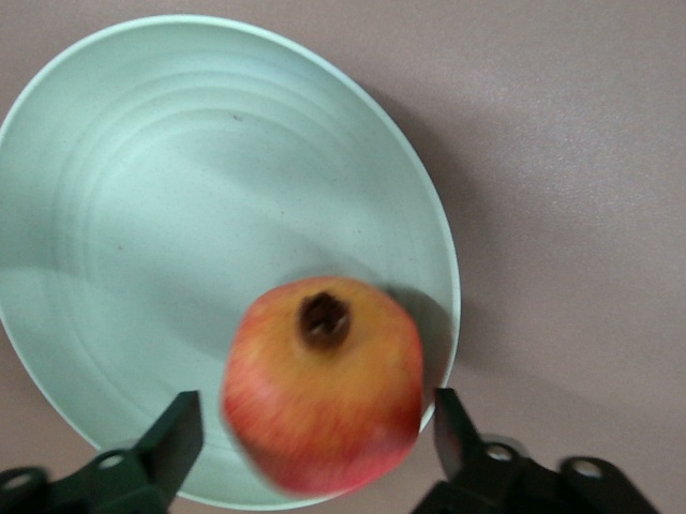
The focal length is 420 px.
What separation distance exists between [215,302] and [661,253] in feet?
0.643

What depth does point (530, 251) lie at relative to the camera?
0.173 metres

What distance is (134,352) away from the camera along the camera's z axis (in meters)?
0.222

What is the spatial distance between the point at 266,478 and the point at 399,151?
128 mm

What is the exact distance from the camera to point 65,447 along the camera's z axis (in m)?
0.260

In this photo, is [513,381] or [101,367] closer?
[513,381]

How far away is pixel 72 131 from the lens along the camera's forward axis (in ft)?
0.610

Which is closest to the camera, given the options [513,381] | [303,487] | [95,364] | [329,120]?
[303,487]

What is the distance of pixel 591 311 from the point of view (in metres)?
0.174

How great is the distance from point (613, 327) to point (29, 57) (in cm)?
29.6

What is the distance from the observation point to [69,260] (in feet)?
0.700

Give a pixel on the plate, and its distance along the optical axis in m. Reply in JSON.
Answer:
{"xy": [162, 214], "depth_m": 0.199}

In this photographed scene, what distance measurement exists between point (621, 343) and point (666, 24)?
0.122 m

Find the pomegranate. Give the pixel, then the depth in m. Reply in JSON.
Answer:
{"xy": [323, 391], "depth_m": 0.134}

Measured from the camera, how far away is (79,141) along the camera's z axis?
7.45 inches

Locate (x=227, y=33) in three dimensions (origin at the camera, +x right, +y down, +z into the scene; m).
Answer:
(-0.045, -0.086, 0.157)

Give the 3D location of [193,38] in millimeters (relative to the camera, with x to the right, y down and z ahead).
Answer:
(-60, -87, 162)

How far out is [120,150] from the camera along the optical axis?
192 millimetres

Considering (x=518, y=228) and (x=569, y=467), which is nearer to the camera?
(x=569, y=467)
